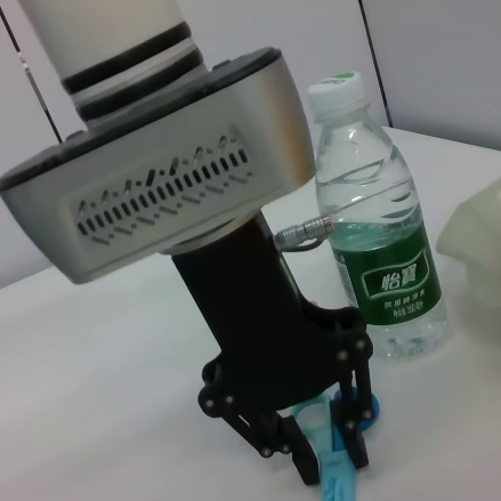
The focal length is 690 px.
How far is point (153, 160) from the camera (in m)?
0.239
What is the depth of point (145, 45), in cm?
24.6
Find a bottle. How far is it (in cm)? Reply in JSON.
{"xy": [378, 236], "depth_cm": 40.4}
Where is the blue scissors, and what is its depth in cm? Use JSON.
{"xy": [340, 492], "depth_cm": 34.9}
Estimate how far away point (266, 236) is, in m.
0.296
